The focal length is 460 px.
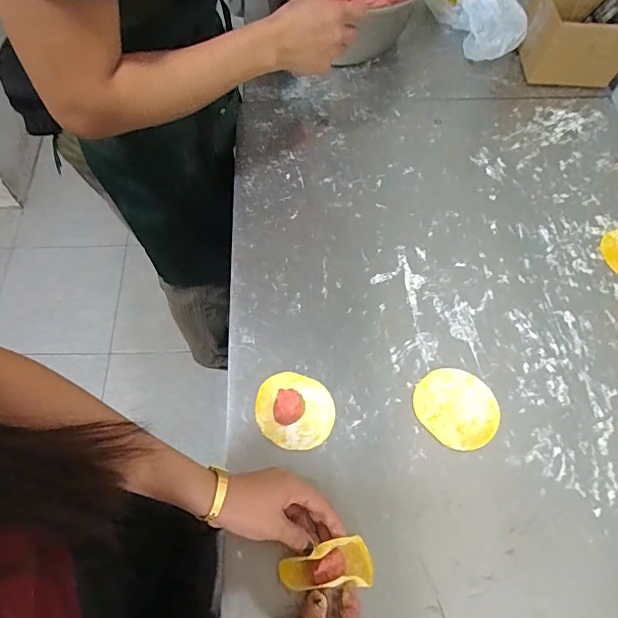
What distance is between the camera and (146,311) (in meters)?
1.363

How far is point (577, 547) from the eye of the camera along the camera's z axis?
470mm

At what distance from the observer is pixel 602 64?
725 mm

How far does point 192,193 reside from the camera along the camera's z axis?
0.743 meters

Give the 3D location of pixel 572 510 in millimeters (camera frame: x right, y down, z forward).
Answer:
(263, 203, 484)

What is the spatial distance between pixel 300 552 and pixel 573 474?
0.296 meters

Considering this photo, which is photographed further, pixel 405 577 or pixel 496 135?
pixel 496 135

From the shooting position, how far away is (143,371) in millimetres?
1280

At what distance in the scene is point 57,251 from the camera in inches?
56.44

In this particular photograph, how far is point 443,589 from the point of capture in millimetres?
444

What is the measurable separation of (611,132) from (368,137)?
366mm

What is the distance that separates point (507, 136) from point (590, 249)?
0.209 m

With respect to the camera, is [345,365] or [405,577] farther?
[345,365]

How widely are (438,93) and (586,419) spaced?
1.725 ft

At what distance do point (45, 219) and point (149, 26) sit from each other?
1190mm

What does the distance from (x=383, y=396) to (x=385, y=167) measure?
13.21 inches

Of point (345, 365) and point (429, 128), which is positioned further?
point (429, 128)

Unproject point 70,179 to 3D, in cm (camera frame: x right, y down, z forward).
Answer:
(-81.2, -43.8, 147.6)

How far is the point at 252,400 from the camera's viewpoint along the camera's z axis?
1.685 feet

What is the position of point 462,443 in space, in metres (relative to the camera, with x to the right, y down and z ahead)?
(0.161, 0.144, 0.504)

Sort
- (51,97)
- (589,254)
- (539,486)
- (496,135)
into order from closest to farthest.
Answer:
(51,97) < (539,486) < (589,254) < (496,135)

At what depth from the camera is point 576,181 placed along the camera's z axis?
67.9 centimetres

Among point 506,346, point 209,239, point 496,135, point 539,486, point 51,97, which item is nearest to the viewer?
point 51,97
